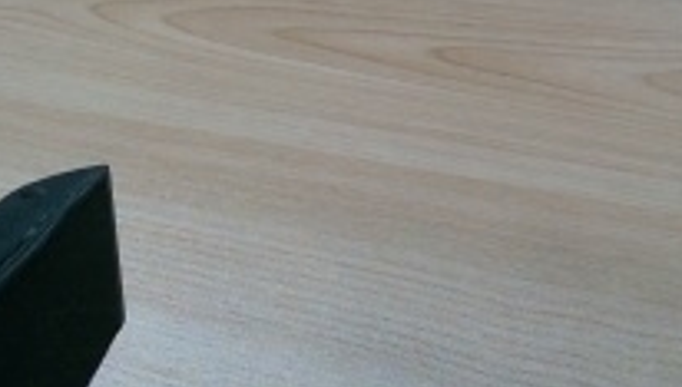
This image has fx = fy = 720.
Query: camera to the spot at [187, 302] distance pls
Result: That's 6.9 cm.
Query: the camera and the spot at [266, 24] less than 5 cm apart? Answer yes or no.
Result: no
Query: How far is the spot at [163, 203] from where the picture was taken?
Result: Roughly 7.8 cm.
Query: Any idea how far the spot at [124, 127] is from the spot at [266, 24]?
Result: Roughly 2.5 cm.
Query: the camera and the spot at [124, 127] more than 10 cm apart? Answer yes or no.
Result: no
